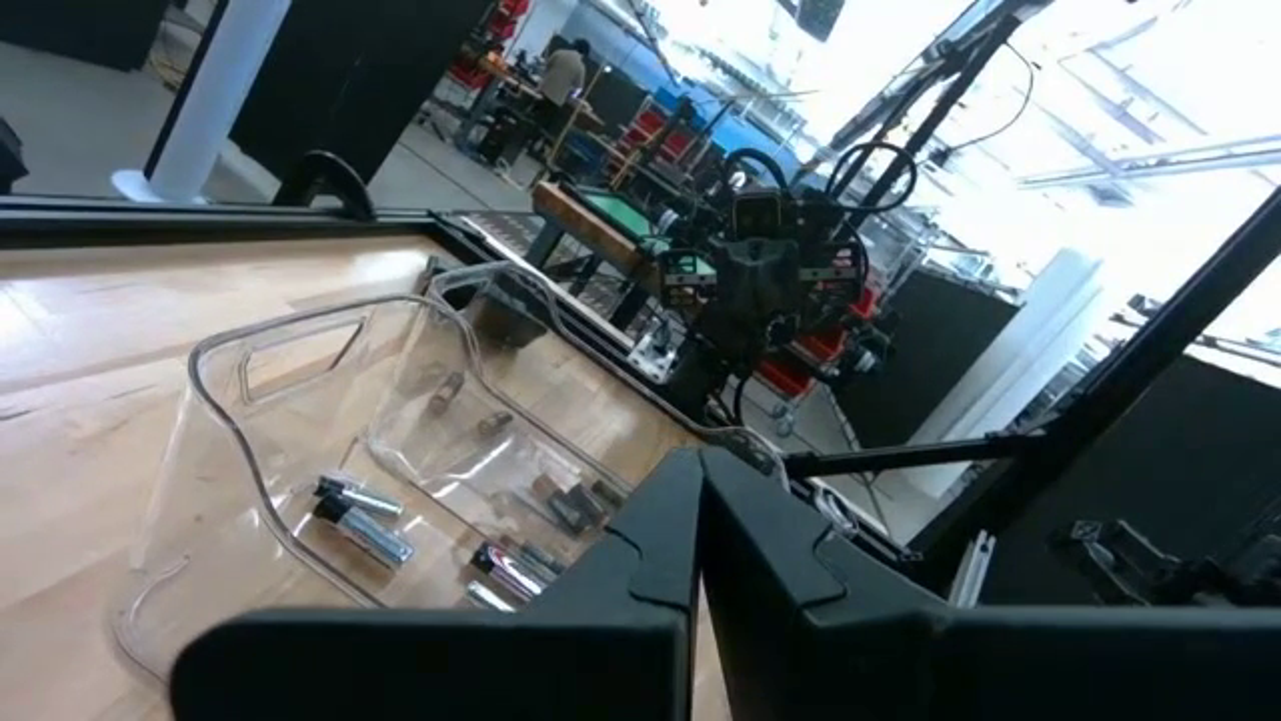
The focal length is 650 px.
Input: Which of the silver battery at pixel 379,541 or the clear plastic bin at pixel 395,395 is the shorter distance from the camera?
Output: silver battery
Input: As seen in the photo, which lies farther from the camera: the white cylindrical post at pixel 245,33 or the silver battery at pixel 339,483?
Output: white cylindrical post
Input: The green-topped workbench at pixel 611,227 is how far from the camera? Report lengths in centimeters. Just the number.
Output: 191.4
